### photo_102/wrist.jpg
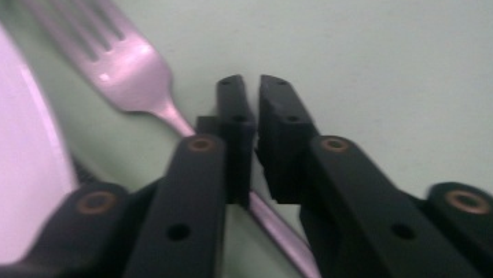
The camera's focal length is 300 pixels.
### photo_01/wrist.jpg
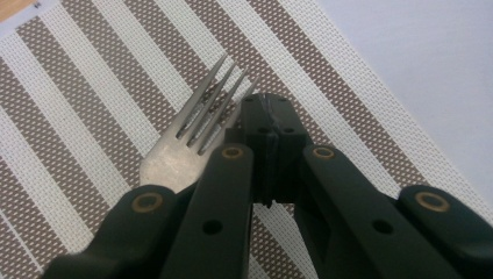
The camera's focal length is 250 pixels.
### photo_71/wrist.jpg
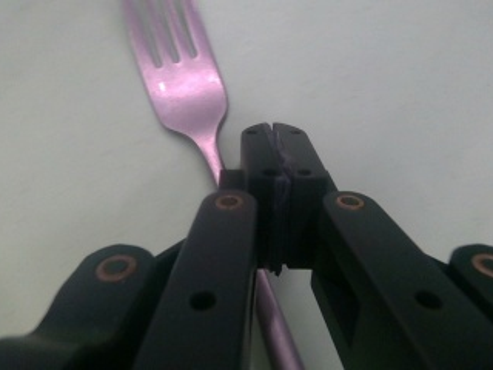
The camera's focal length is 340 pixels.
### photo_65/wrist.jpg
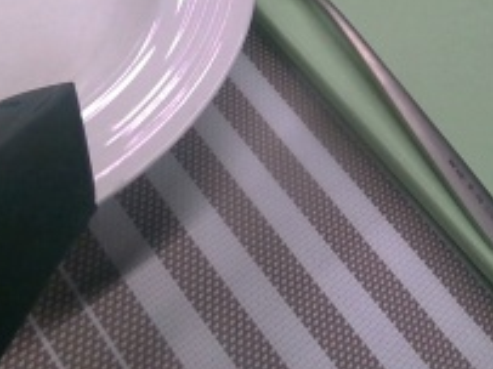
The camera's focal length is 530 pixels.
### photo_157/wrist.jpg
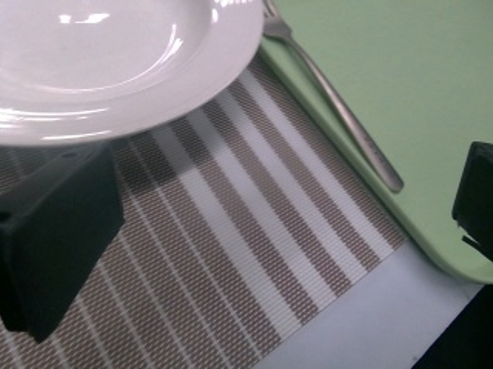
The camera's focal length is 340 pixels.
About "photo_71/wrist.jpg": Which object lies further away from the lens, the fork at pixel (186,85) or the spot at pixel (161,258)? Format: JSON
{"result": "fork at pixel (186,85)"}

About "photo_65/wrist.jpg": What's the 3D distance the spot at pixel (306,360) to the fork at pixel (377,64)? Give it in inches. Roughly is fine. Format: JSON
{"result_in": 4}

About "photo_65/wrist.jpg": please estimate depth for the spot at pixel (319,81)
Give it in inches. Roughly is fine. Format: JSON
{"result_in": 8}

